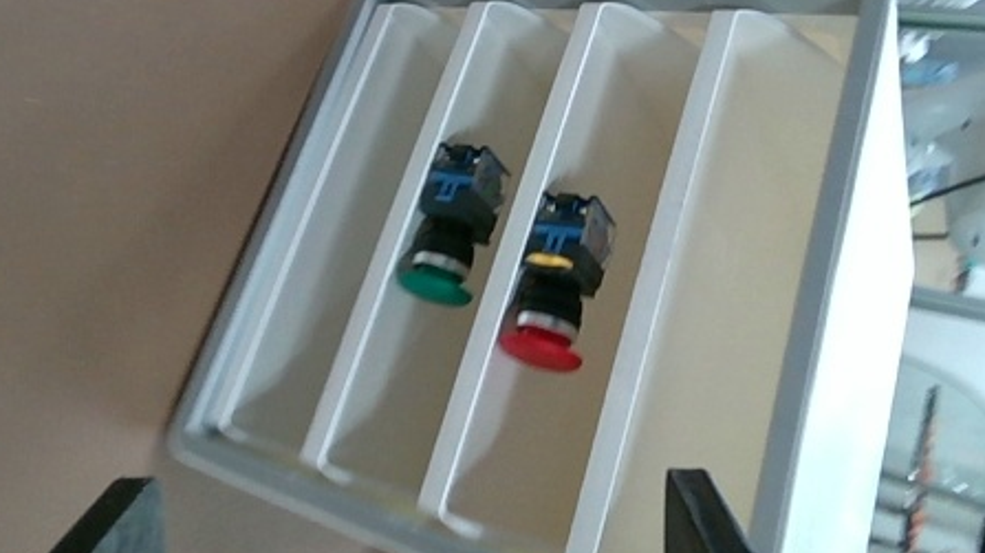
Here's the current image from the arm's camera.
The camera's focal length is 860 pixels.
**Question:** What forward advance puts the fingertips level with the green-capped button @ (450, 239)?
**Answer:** About 24.9 cm.

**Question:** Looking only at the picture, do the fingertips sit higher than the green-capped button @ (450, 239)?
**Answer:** No.

